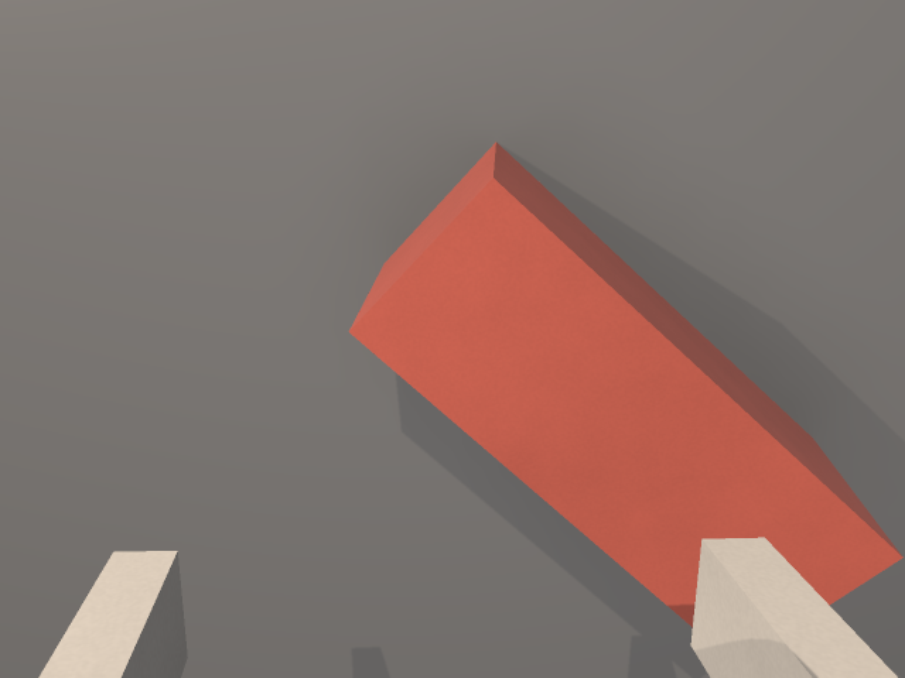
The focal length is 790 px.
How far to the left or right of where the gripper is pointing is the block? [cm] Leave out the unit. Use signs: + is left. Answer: -4.3
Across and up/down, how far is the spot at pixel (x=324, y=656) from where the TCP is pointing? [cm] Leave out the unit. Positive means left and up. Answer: +2.9, -12.1
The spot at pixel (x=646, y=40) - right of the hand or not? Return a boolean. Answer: true
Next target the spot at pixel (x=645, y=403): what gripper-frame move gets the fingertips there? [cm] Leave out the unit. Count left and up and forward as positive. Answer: -5.2, +1.1, +5.8
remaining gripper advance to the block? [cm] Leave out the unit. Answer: 5.9
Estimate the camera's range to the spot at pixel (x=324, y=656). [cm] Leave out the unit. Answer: 29.8
